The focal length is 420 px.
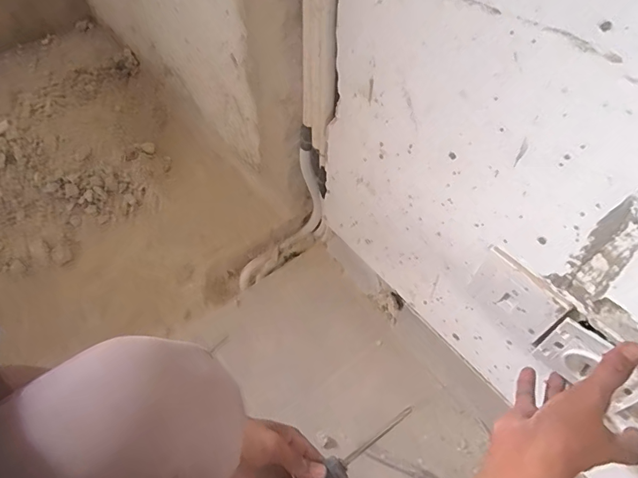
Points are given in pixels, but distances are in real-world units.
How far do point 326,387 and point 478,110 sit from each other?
47.9 centimetres

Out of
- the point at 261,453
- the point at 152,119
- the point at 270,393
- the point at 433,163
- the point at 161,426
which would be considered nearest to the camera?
the point at 161,426

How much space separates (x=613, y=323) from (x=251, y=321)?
0.523 metres

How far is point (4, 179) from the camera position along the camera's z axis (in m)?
0.839

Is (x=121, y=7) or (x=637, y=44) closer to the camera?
(x=637, y=44)

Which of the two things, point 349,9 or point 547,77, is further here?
point 349,9

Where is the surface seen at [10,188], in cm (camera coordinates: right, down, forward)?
(-65.5, -10.8, 83.9)

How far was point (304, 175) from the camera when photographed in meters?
0.745

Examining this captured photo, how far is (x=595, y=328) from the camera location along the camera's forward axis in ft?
1.306

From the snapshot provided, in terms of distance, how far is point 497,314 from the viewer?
493mm

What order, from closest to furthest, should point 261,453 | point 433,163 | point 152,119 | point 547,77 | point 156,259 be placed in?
point 547,77
point 261,453
point 433,163
point 156,259
point 152,119

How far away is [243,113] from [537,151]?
55.0cm

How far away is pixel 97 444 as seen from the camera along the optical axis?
209 millimetres

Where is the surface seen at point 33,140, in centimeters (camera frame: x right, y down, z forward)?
(-61.3, -21.3, 85.4)

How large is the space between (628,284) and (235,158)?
0.749m

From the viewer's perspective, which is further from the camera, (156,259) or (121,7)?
(121,7)

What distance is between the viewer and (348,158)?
0.584 meters

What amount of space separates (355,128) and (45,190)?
705 millimetres

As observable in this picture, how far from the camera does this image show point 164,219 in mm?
864

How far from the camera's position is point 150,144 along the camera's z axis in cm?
99.7

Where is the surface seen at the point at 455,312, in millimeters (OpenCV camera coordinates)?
(176, 96, 567)

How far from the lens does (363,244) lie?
672mm

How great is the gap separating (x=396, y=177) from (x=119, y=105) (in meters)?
0.806
